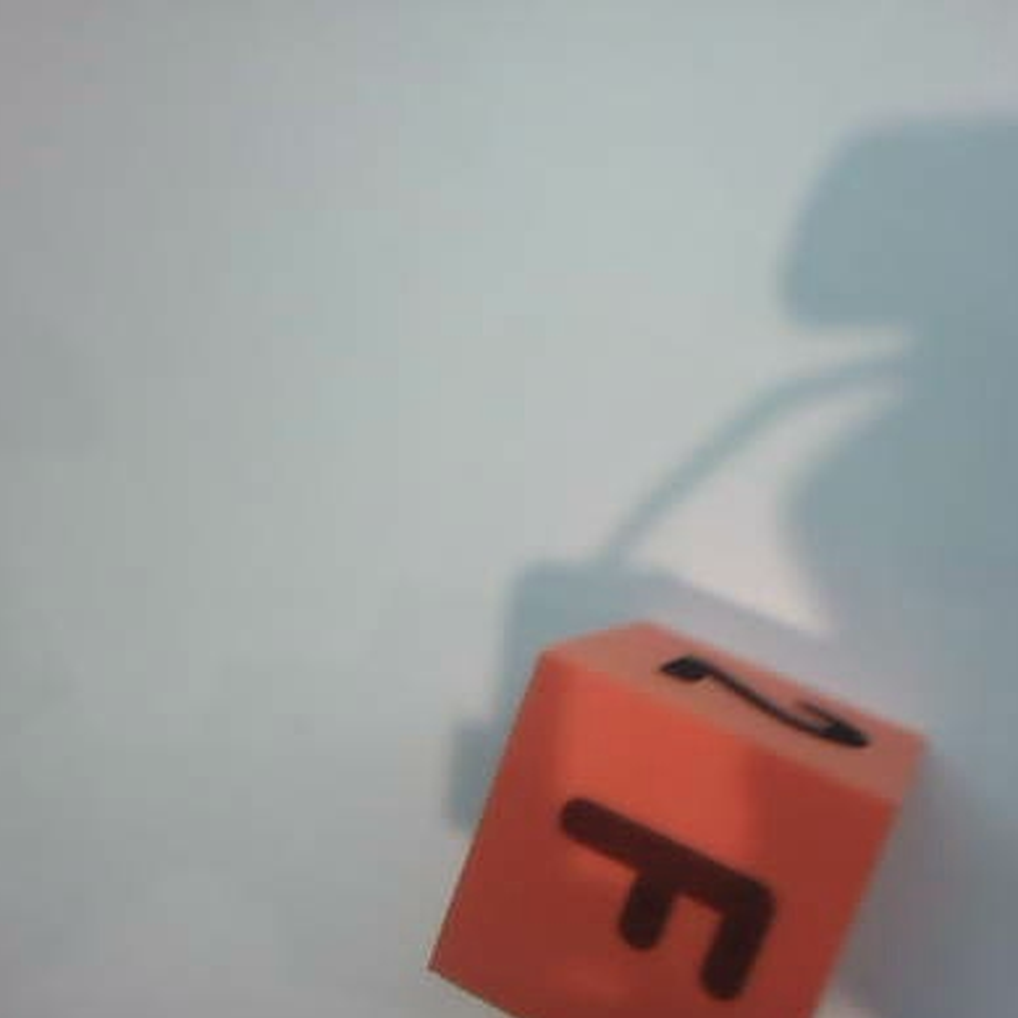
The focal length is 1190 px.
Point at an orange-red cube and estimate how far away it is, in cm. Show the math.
Position in the image: (675, 882)
Opposite edges: (491, 797), (838, 940)
Size in the image = √((838 − 491)² + (940 − 797)²) = 375 px
Actual size ≈ 4.9 cm
Depth = focal length × actual size ÷ size in the image = 1190 × 4.9 ÷ 375 = 15.5 cm
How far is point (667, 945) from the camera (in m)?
0.156
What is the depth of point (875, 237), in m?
0.191
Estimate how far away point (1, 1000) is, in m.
0.266
